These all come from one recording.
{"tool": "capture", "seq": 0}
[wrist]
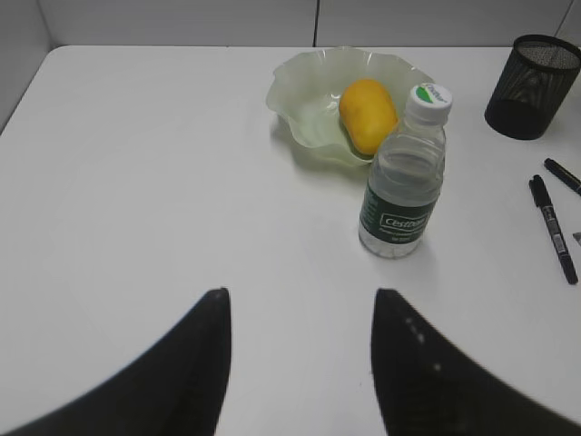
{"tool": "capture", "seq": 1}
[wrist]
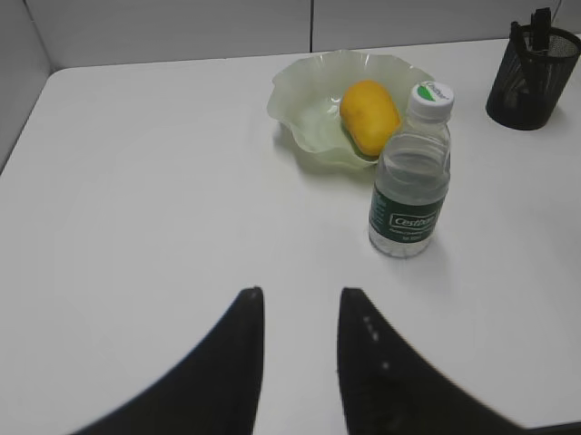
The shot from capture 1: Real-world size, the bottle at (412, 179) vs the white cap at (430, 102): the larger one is the bottle.
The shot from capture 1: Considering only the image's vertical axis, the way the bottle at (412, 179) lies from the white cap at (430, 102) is down.
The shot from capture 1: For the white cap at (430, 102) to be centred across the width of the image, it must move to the left.
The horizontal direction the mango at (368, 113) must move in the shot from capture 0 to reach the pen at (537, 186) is right.
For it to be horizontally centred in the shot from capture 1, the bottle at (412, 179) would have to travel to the left.
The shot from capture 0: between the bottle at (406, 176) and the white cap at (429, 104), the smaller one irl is the white cap.
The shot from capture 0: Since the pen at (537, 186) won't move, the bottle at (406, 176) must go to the right in the image to meet it.
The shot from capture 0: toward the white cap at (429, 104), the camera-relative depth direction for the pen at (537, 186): closer
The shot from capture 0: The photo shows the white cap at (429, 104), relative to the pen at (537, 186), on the left.
